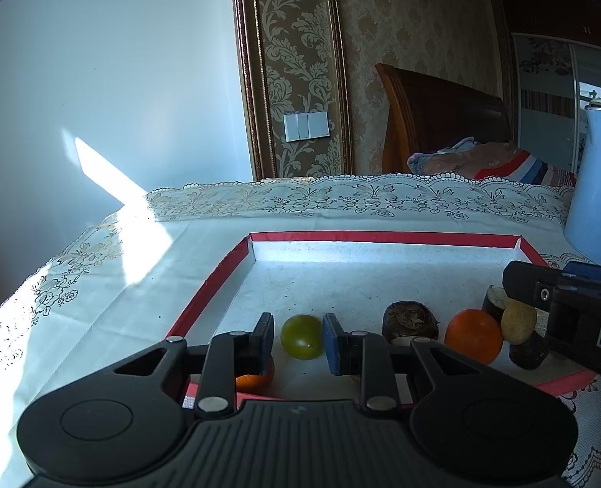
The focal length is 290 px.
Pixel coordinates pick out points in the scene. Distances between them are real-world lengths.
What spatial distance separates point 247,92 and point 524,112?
346.1 centimetres

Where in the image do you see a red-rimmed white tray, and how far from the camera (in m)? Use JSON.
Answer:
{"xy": [378, 238], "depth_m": 0.293}

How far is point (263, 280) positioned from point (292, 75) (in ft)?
2.564

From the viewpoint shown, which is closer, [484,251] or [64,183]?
[484,251]

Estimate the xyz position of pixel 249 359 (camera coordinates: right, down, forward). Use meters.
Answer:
(-0.019, 0.043, 0.101)

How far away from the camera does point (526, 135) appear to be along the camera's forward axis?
8.092 ft

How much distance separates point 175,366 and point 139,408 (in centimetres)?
2.5

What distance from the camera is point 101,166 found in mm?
657

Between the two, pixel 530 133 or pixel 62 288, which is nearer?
pixel 62 288

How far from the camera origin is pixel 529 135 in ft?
7.973

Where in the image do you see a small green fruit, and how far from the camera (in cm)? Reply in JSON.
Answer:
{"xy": [301, 337], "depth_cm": 18.3}

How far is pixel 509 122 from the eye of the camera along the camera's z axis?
1.997m

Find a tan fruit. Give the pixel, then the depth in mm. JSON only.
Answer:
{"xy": [519, 322], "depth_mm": 142}

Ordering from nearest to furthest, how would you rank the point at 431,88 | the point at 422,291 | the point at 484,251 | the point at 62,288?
the point at 422,291
the point at 484,251
the point at 62,288
the point at 431,88

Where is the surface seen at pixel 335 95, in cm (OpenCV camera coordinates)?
(12.6, -53.5, 92.8)

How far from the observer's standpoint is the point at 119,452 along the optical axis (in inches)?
1.42

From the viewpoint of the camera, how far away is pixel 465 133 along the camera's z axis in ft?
4.584

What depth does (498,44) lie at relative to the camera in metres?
1.664

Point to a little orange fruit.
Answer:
(255, 379)

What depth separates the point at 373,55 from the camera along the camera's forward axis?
101.7 cm

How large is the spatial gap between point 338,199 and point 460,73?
5.764 feet

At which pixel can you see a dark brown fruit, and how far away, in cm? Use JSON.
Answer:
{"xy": [410, 322], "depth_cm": 18.5}
